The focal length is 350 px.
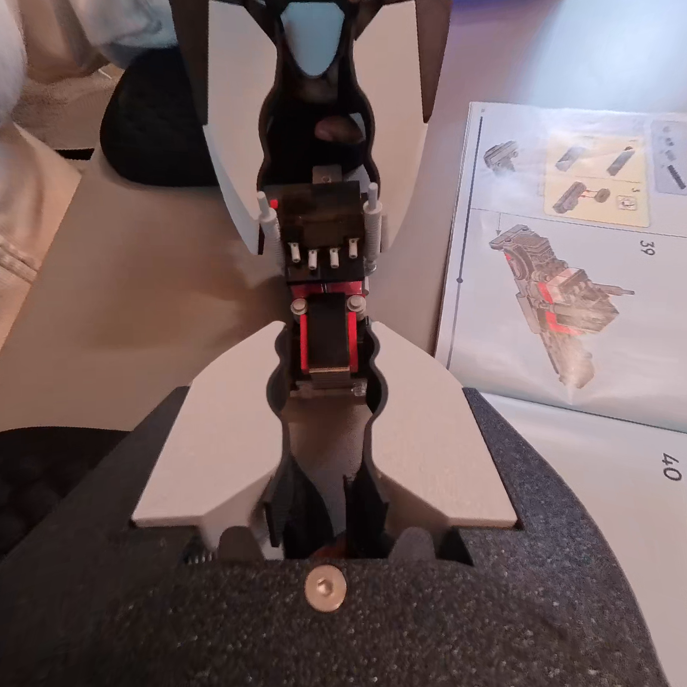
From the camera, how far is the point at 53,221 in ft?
0.72

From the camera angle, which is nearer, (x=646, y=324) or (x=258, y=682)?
(x=258, y=682)

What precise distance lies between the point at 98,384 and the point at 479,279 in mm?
202

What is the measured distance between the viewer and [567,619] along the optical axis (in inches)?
2.01

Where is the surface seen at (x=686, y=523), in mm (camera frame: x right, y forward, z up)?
(132, 137, -70)

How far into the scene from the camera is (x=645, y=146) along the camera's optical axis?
21.1cm

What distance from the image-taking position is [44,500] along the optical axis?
132 mm

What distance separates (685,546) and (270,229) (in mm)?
197

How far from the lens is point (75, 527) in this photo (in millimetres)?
59

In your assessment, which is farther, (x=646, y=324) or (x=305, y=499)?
(x=646, y=324)

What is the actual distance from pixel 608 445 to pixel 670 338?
62 mm

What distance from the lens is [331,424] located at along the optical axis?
15.9 cm

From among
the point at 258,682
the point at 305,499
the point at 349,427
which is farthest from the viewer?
the point at 349,427

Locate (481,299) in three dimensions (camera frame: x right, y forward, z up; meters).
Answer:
(0.069, 0.178, 0.022)

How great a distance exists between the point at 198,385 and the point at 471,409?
7.2 centimetres

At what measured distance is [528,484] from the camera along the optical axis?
7.1 centimetres

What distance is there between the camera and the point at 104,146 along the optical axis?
21.9cm

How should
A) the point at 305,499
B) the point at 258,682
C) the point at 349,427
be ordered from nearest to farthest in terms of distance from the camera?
the point at 258,682
the point at 305,499
the point at 349,427

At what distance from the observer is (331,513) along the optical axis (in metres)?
0.14

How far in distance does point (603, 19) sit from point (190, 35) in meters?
0.30

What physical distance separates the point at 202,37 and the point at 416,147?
0.09m

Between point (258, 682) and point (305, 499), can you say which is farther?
point (305, 499)

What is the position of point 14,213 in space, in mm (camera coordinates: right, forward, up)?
(-194, 199, 76)
